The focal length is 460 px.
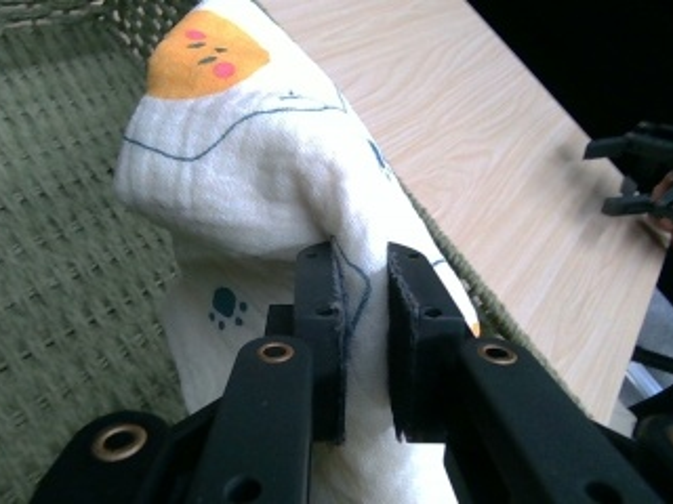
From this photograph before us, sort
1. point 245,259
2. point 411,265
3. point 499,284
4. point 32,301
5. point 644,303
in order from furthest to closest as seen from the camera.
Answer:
point 644,303 → point 499,284 → point 32,301 → point 245,259 → point 411,265

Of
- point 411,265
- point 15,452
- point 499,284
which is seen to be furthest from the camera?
point 499,284

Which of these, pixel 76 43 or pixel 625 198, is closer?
pixel 76 43

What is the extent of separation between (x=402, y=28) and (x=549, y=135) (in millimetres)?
225

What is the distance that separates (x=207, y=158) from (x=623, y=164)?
665mm

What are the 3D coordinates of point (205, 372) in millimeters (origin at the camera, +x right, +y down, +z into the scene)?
(-48, 44, 164)

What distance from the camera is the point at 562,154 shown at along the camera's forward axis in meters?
0.566

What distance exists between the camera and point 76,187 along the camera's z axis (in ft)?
0.829

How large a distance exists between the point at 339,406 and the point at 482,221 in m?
0.378

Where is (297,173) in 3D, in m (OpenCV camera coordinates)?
(-0.009, -0.018, 0.104)

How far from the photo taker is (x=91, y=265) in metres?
0.239

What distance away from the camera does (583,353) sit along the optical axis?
0.416m

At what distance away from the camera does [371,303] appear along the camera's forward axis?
9.6 cm

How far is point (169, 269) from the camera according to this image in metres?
0.259

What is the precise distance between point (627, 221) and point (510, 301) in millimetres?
283

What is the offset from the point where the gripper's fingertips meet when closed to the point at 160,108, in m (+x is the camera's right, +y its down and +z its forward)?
(-0.050, -0.044, 0.001)

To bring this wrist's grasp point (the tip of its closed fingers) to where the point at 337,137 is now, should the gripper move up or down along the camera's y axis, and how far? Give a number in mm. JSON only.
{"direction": "up", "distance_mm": 34}

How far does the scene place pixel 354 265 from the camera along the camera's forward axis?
0.323 feet

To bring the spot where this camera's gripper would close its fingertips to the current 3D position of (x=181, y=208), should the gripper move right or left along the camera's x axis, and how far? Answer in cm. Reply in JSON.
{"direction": "left", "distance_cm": 4.3}

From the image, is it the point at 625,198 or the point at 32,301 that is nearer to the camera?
the point at 32,301

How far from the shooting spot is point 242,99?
0.366 feet

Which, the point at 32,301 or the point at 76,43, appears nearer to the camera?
the point at 32,301

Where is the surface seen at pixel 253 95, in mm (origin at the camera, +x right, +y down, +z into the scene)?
(-21, -39, 112)

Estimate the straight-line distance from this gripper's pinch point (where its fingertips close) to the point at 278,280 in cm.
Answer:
2.7

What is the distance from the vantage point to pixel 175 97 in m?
0.116

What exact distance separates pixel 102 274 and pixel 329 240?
178mm

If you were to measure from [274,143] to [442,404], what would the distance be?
0.217ft
